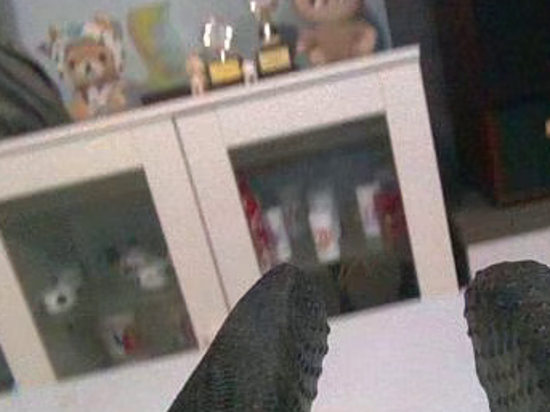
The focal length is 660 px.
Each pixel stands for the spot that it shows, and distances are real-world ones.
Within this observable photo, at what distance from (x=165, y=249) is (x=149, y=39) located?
14.46 inches

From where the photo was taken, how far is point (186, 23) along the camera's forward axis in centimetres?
113.5

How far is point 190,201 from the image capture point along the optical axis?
938 mm

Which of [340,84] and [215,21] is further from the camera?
[215,21]

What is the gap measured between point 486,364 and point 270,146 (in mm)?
845

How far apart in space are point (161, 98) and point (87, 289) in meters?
0.338

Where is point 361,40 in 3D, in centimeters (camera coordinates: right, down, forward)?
(14.7, -27.7, 111.2)

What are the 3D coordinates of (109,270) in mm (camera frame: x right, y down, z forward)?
(-253, 101, 1036)

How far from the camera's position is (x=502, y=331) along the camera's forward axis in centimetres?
8.3

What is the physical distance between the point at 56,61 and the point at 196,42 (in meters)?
0.224

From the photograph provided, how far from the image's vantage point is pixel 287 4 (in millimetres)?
1142

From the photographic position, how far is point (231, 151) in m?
0.929

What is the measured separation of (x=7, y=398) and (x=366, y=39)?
82.5 centimetres

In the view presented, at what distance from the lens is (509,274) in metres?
0.088

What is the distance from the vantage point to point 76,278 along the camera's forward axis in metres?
1.043

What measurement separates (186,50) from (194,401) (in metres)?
1.104

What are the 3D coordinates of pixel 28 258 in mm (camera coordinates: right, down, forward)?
(-352, 78, 977)

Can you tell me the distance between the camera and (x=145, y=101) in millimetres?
1140

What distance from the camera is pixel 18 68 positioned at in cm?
117.1
